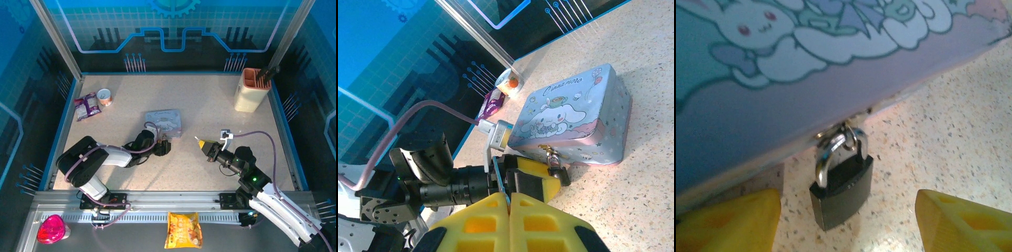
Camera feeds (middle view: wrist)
**distance from camera to the pale blue cartoon tin at (569,112)? Answer in a sentence.**
Seen from the camera, the pale blue cartoon tin at (569,112) lies at a depth of 293 millimetres.

**Can you tell whether the pale blue cartoon tin at (569,112) is broader than 130 millimetres? True or false?**
true

